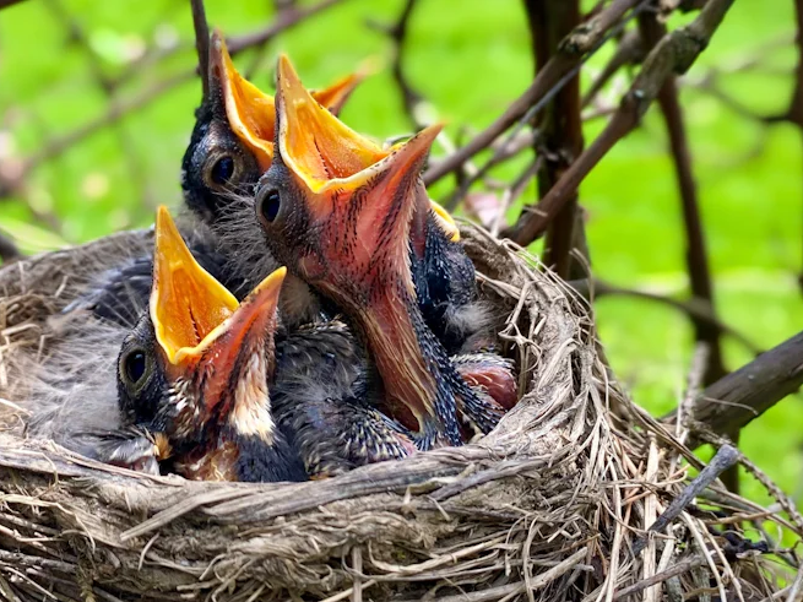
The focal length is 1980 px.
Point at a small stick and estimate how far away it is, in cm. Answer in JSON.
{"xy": [689, 492], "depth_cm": 29.5}
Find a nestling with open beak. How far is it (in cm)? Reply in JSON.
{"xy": [367, 255], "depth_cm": 34.9}
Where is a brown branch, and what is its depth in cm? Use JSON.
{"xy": [694, 232], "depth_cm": 39.3}
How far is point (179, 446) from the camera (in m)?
0.340
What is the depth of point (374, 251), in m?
0.348
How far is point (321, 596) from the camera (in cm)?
29.3
